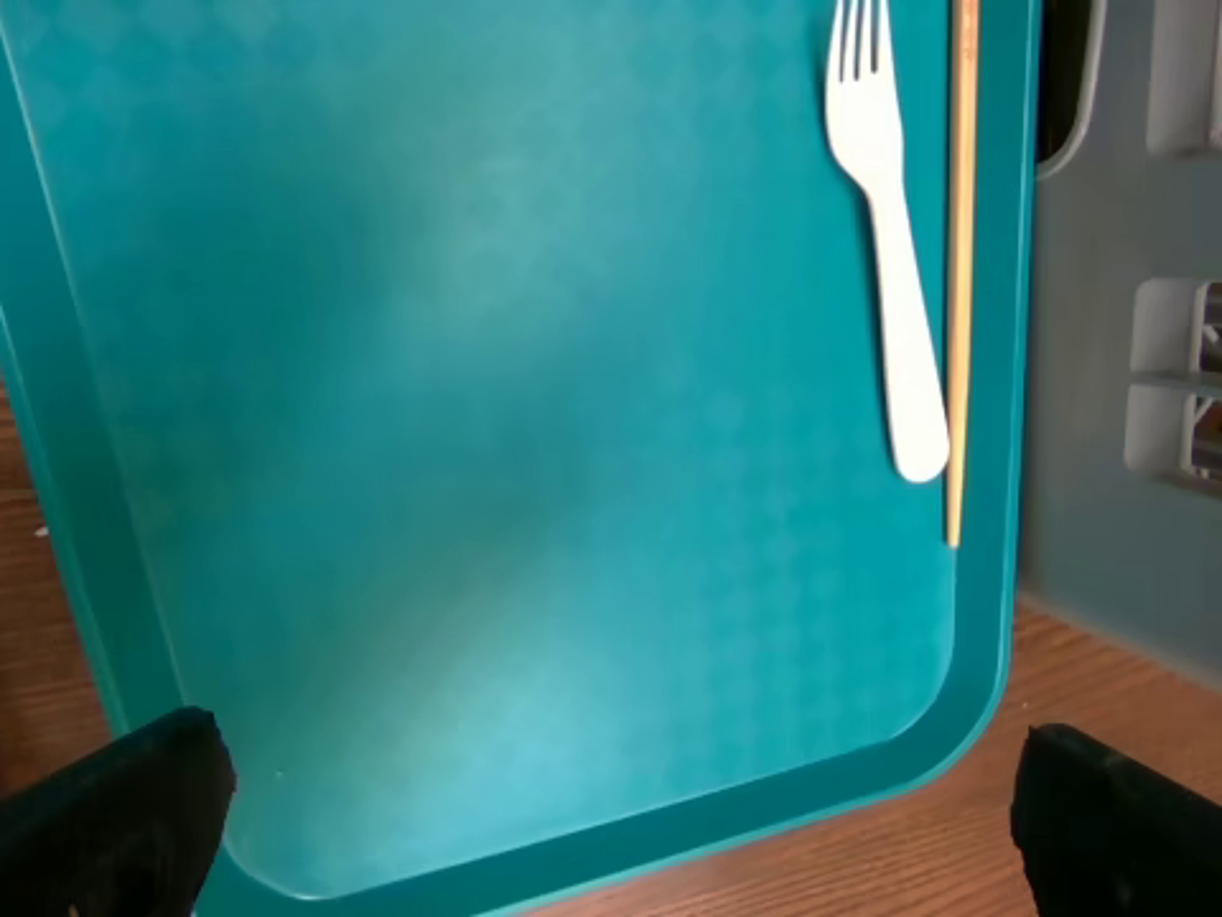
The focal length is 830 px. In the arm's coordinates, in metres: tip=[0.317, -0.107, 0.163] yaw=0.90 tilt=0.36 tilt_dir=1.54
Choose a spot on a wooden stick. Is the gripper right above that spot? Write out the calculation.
Wooden stick: at (963, 98)
Where the gripper would land: (461, 441)
Gap right in the image ≈ 0.162 m
Gap up in the image ≈ 0.106 m
Image right, in the arm's axes = (cos(yaw), sin(yaw)) = (cos(0.90), sin(0.90)) = (0.622, 0.783)
Image up, in the arm's axes = (-sin(yaw), cos(yaw)) = (-0.783, 0.622)
Move = gap right · image right + gap up · image up = 0.162 · (0.622, 0.783) + 0.106 · (-0.783, 0.622) = (0.018, 0.193) m
Goal = tip + move = (0.317, -0.107) + (0.018, 0.193) = (0.335, 0.086) m
Length of the move = √(0.018² + 0.193²) = 0.194 m
Lined up (within 0.02 m)? 0.194 ≥ 0.02, so no
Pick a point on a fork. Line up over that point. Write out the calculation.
Fork: at (861, 90)
Where the gripper would land: (461, 441)
Gap right in the image ≈ 0.125 m
Gap up in the image ≈ 0.106 m
Image right, in the arm's axes = (cos(yaw), sin(yaw)) = (cos(0.90), sin(0.90)) = (0.622, 0.783)
Image up, in the arm's axes = (-sin(yaw), cos(yaw)) = (-0.783, 0.622)
Move = gap right · image right + gap up · image up = 0.125 · (0.622, 0.783) + 0.106 · (-0.783, 0.622) = (-0.005, 0.164) m
Goal = tip + move = (0.317, -0.107) + (-0.005, 0.164) = (0.312, 0.057) m
Length of the move = √((-0.005)² + 0.164²) = 0.164 m
Lined up before moving (within 0.02 m)? 0.164 ≥ 0.02, so no
